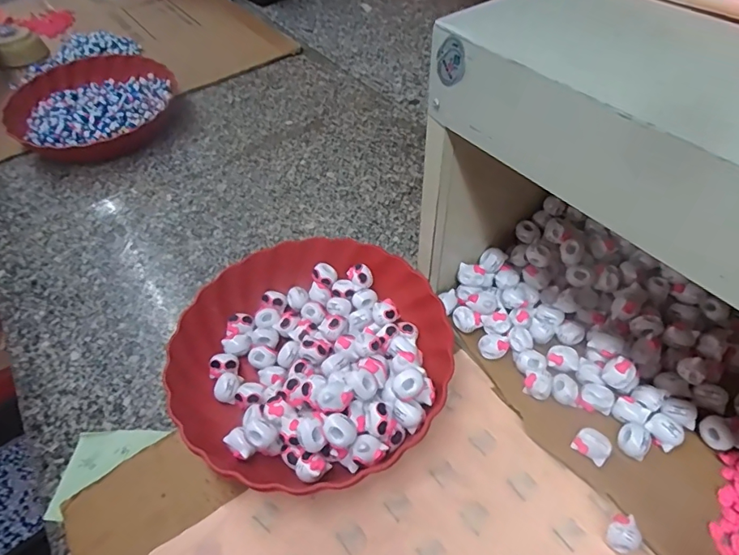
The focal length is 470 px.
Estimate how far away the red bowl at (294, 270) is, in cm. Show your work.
Edges: (164, 365), (454, 365)
Physical span ≈ 26.1 cm
Span in pixels = 454 - 164 = 290 px
Distance = focal length × physical span / span in pixels = 470 × 26.1 / 290 = 42.3 cm
